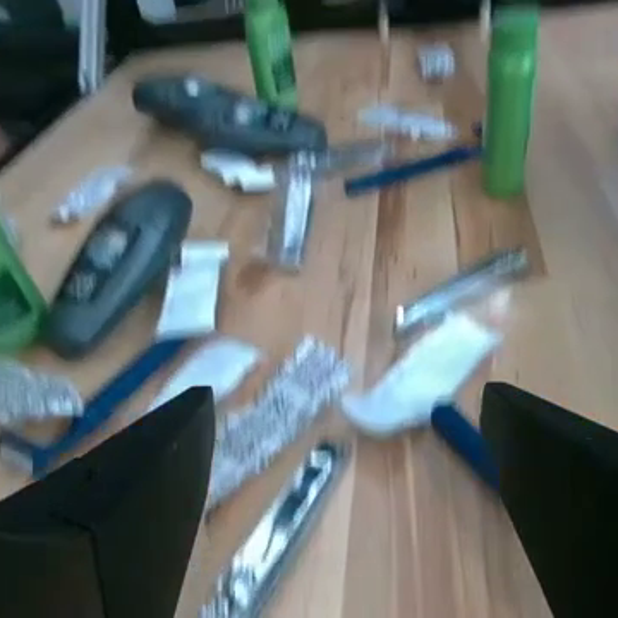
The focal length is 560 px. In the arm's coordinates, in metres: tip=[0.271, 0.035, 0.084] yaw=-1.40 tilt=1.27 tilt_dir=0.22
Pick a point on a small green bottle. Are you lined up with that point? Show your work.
Small green bottle: pixel (268, 86)
Where the gripper would land if it went straight down: (384, 616)
Offset right in the image: about -0.048 m
Offset up in the image: about 0.388 m
Image right, in the arm's axes = (cos(yaw), sin(yaw)) = (cos(-1.40), sin(-1.40)) = (0.170, -0.985)
Image up, in the arm's axes = (-sin(yaw), cos(yaw)) = (0.985, 0.170)
Move = offset right * image right + offset up * image up = -0.048 * (0.170, -0.985) + 0.388 * (0.985, 0.170) = (0.374, 0.113) m
Goal = tip + move = (0.271, 0.035) + (0.374, 0.113) = (0.645, 0.148) m
Length of the move = sqrt(0.374^2 + 0.113^2) = 0.391 m
Lined up (within 0.02 m)? 0.391 >= 0.02, so no
